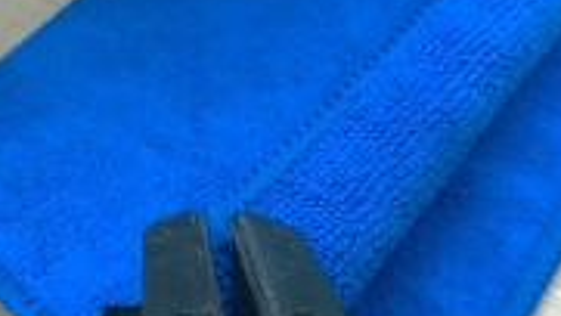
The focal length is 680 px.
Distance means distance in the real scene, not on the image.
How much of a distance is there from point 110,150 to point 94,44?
0.042 meters

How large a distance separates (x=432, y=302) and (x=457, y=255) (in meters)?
0.013

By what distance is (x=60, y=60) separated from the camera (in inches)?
7.52

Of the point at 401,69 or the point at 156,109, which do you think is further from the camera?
the point at 156,109

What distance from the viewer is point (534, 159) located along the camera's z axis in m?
0.152

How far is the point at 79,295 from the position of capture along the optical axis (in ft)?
0.445

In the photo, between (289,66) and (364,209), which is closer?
(364,209)

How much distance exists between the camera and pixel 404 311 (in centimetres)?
12.2

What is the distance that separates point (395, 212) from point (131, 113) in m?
0.085

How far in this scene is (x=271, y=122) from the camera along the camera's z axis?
0.174 meters

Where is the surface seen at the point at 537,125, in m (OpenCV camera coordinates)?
(0.055, -0.007, 0.161)

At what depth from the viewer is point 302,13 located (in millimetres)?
199

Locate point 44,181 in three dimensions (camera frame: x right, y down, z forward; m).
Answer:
(-0.059, 0.006, 0.163)

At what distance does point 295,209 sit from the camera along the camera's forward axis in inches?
4.53

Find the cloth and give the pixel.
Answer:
[367, 41]

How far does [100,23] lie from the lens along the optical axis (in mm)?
202

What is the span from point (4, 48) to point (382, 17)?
115 mm
